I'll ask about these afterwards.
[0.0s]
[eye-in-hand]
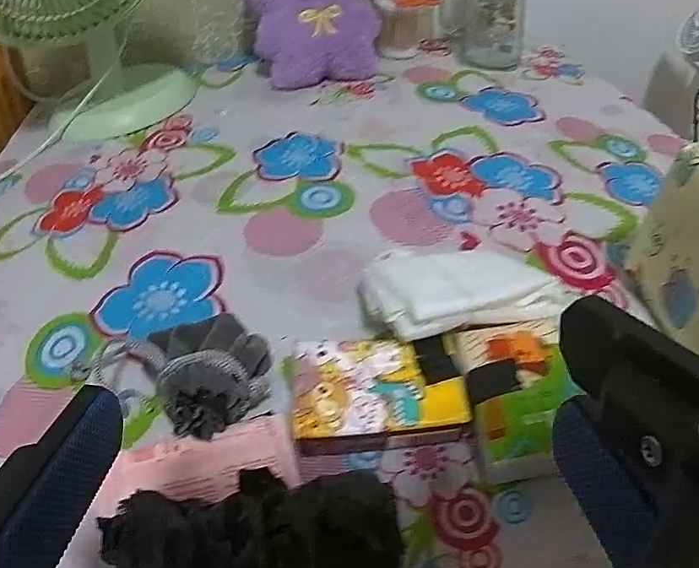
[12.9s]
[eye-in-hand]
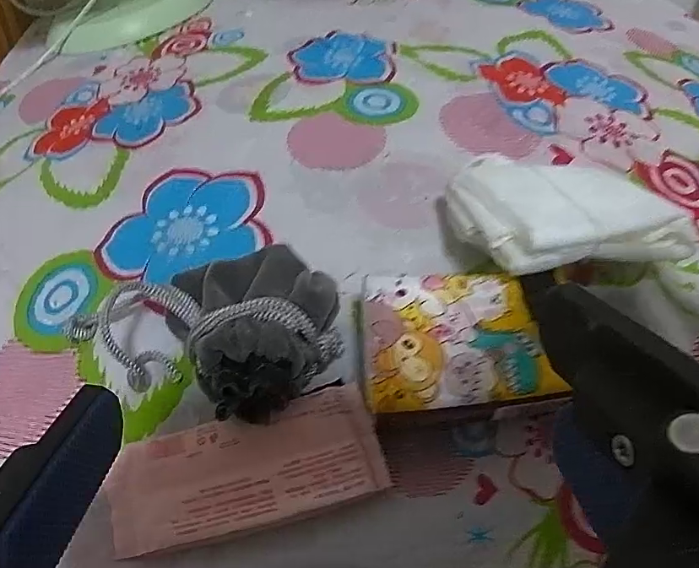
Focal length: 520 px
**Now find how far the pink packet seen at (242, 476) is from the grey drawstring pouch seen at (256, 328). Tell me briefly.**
Approximately 47 mm.

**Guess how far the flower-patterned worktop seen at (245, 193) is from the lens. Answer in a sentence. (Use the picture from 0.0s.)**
The camera is 378 mm from the flower-patterned worktop seen at (245, 193).

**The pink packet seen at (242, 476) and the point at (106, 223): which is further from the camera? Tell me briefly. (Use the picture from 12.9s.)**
The point at (106, 223), I'd say.

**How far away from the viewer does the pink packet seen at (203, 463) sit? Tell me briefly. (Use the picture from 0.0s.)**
Approximately 209 mm.

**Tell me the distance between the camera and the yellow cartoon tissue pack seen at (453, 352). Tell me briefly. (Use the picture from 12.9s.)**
Maybe 159 mm.

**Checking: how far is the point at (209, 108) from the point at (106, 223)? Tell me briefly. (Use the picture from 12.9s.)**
Estimated: 106 mm.

